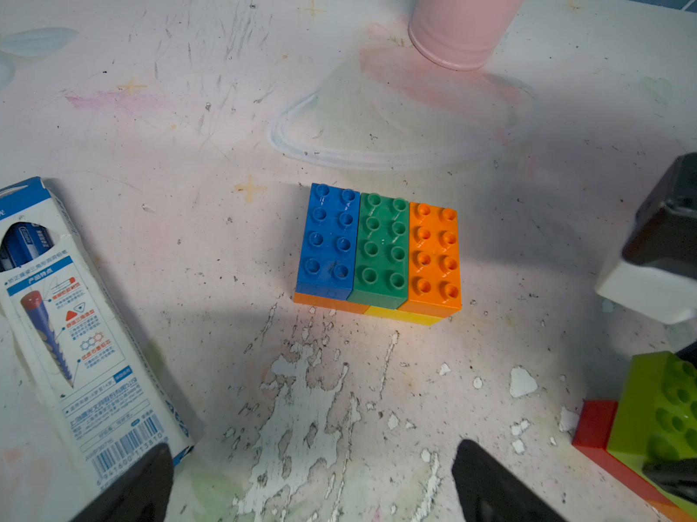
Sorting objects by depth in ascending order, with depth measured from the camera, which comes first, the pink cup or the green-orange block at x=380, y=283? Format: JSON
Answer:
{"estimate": "the green-orange block"}
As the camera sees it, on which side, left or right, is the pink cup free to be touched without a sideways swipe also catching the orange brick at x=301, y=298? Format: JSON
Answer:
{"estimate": "right"}
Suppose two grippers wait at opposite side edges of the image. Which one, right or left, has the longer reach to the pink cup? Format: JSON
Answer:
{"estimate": "left"}
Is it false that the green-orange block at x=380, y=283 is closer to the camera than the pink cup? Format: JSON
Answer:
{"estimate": "no"}
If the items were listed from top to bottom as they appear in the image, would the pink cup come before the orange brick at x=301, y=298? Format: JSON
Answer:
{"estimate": "yes"}
